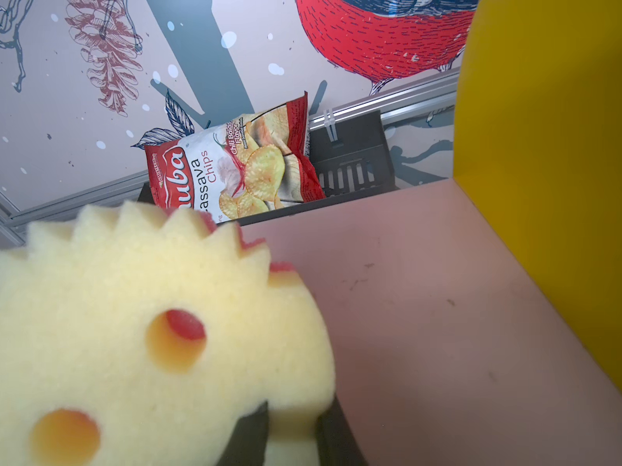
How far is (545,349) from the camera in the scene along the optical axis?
0.11 meters

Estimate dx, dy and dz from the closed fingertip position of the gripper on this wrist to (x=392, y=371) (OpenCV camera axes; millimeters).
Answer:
(43, 7, 23)

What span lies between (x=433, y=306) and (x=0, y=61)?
2.275 feet

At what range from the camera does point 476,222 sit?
0.554ft

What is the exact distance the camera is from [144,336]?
66 mm

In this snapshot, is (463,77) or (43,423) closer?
(43,423)

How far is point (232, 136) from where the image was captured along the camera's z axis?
34.1 cm

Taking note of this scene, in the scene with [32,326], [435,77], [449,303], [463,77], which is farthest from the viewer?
[435,77]

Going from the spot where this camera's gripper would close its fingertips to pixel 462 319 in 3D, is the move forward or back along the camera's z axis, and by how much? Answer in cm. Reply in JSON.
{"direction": "forward", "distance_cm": 3.2}

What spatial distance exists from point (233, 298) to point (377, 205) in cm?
16.1

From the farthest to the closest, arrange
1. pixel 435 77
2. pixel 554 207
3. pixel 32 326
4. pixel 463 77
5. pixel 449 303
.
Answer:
pixel 435 77
pixel 463 77
pixel 449 303
pixel 554 207
pixel 32 326

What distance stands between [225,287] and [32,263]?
4.9 centimetres

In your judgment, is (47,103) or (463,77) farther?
(47,103)

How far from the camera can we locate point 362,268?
0.17 meters

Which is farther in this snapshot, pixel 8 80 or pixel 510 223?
pixel 8 80

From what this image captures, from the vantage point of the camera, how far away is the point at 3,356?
0.199 feet

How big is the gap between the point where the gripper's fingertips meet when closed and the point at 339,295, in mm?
67

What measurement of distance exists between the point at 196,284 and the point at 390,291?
11.1 centimetres

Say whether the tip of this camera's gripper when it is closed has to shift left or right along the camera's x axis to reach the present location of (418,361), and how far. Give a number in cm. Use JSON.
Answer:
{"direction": "right", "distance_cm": 5.4}

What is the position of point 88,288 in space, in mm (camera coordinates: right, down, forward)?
(-58, 14, 64)

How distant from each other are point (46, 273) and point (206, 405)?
2.06 inches

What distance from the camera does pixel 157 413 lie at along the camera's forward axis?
6.6cm

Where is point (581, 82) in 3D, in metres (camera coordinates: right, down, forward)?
(0.083, -0.044, 0.087)

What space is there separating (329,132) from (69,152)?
0.51 metres

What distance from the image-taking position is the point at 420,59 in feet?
1.21

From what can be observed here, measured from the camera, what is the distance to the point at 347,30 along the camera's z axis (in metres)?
0.35

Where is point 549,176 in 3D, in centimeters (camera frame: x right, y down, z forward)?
(9.3, -2.1, 10.9)
